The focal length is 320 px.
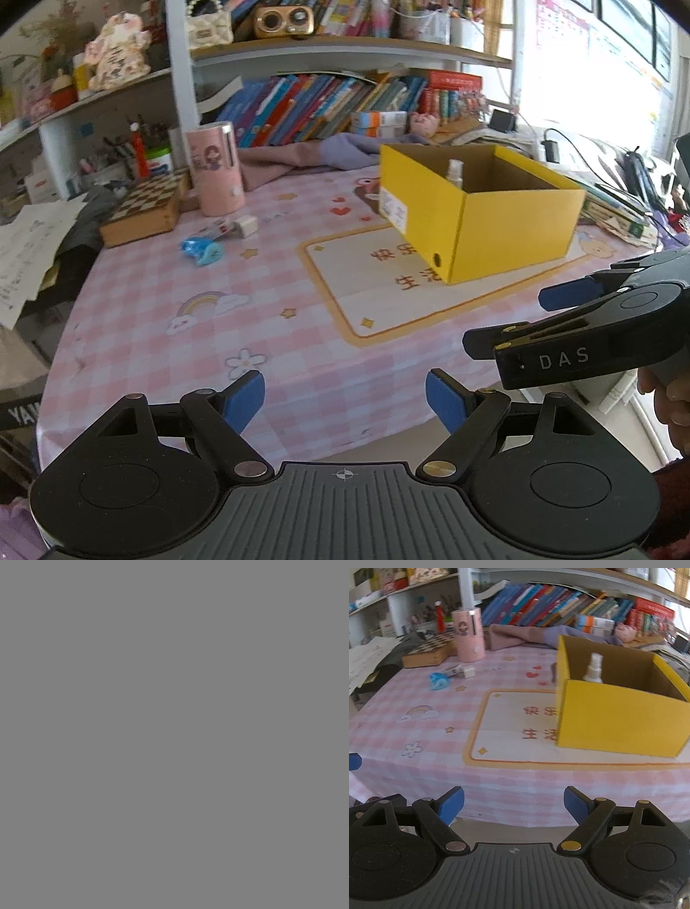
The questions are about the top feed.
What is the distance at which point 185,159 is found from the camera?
2.254 ft

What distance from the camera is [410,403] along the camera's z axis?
361 millimetres

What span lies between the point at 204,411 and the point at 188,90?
0.734 meters

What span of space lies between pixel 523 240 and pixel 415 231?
0.147m

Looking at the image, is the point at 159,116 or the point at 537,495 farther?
the point at 159,116

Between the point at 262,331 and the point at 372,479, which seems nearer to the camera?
the point at 372,479

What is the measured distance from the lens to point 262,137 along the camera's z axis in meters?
0.748

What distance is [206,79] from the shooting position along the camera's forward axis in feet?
2.432

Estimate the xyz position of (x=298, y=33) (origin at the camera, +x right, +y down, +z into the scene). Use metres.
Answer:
(-0.113, -0.611, 0.558)

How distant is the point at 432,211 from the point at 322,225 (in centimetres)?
19.0

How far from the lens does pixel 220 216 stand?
54.6 cm

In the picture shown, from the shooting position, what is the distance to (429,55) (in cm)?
75.5

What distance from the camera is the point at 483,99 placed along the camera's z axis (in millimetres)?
843

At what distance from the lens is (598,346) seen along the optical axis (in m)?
0.094

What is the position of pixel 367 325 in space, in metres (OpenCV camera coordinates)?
(0.021, 0.030, 0.331)

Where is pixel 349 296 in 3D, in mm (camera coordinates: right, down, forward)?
(3, 1, 366)

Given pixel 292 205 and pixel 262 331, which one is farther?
pixel 292 205

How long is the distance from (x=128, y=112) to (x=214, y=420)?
1.076 m

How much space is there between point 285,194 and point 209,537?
628 millimetres

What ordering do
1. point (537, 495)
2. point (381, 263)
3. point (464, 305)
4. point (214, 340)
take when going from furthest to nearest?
point (381, 263)
point (464, 305)
point (214, 340)
point (537, 495)

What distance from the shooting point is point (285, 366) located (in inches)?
11.47

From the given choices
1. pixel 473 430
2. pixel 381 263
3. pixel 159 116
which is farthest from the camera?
pixel 159 116

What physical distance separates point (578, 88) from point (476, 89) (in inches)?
39.21
